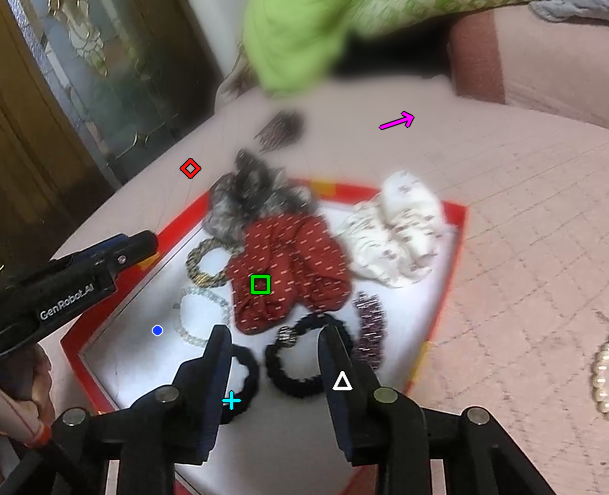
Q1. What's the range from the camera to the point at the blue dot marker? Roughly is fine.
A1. 24 centimetres.

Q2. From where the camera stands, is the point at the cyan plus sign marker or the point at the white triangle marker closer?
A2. The point at the white triangle marker.

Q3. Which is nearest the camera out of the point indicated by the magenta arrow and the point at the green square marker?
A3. The point at the green square marker.

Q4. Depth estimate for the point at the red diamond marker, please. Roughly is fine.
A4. 50 centimetres.

